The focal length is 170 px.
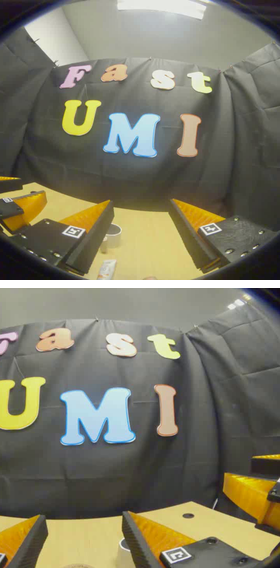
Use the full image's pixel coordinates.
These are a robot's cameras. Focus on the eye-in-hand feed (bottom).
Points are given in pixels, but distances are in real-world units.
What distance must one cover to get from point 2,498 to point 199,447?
992 mm

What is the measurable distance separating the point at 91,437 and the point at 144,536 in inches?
23.84

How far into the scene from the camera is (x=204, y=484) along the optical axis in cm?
78.2

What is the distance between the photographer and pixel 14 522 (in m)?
0.382

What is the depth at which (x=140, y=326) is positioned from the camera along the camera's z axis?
872 mm

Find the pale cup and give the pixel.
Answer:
[124,556]

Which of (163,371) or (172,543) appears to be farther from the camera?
(163,371)

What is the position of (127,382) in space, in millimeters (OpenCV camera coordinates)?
(-49, -244, 758)

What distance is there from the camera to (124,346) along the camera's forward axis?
0.793m

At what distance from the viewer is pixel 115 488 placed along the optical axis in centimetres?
67.0

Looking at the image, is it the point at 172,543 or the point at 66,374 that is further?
the point at 66,374

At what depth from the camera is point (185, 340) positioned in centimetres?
95.7

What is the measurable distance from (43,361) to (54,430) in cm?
39.9

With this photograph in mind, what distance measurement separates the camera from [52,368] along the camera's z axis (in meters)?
0.638

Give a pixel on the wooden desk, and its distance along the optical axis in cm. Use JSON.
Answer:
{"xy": [84, 539], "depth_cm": 38.6}

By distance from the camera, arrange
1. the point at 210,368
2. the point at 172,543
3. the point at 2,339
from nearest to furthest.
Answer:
the point at 172,543 < the point at 2,339 < the point at 210,368

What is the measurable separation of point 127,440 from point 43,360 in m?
0.593

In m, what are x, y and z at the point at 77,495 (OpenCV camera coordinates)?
(-0.249, 0.330, 0.603)

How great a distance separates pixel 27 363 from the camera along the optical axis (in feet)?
1.958
